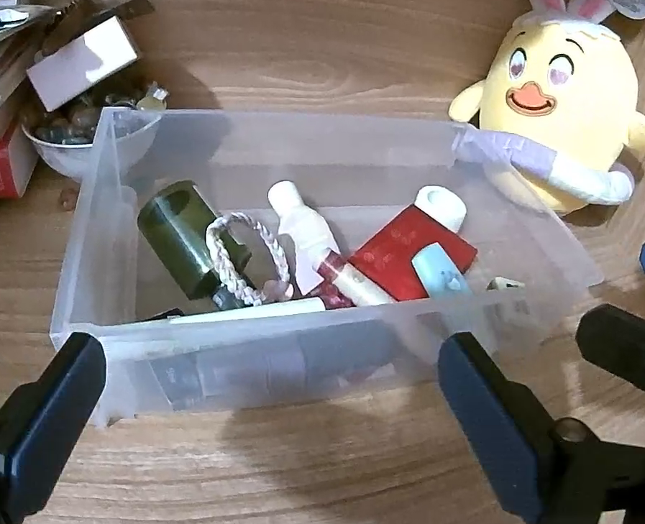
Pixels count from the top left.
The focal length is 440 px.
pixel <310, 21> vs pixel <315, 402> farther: pixel <310, 21>
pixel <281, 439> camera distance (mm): 194
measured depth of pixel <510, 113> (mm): 329
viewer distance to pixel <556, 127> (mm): 299
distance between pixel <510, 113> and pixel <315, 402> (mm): 274
